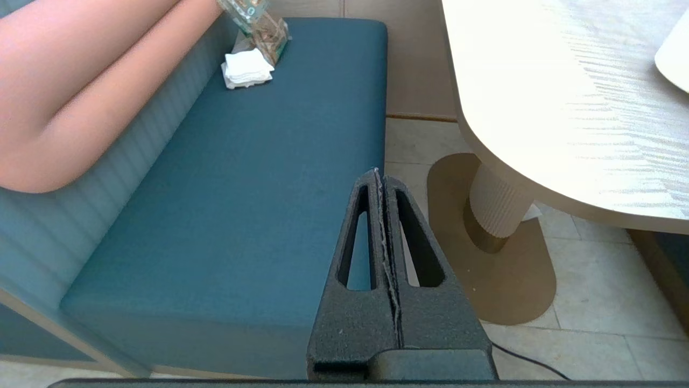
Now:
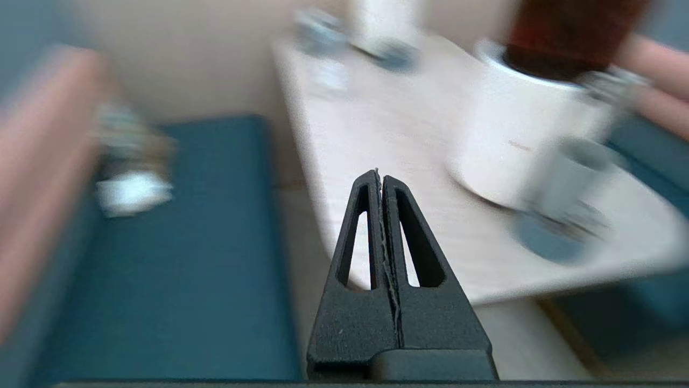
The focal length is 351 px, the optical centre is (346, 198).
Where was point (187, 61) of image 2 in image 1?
out of view
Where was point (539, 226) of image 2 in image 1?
out of view
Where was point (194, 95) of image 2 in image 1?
out of view
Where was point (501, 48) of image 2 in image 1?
out of view
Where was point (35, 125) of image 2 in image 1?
out of view
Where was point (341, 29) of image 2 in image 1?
out of view
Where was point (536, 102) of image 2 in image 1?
out of view
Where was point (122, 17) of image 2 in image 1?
out of view
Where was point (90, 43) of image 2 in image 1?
out of view
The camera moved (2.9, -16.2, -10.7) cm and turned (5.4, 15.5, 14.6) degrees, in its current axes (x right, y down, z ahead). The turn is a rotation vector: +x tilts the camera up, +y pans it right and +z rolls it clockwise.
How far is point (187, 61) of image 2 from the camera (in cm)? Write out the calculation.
Match in image 1: out of view, so can't triangulate
Depth ≈ 135.1 cm
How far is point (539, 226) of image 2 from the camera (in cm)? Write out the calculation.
Match in image 1: out of view, so can't triangulate
Depth ≈ 55.1 cm
